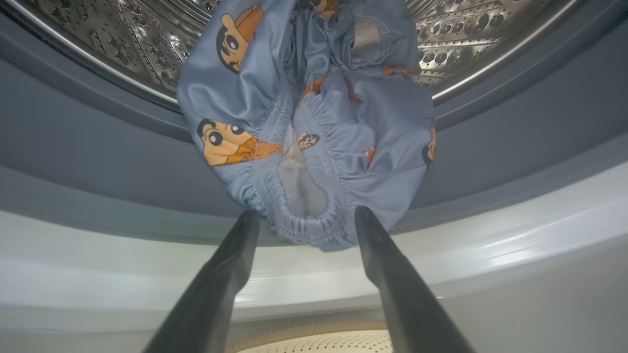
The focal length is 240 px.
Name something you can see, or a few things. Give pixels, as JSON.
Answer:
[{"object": "steel drum", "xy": [466, 39]}, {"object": "grey gasket", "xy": [98, 147]}]

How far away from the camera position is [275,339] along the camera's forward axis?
0.223 metres

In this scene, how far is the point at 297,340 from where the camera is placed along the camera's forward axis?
0.746 feet

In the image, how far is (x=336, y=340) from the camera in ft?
0.771

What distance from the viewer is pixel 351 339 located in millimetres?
239
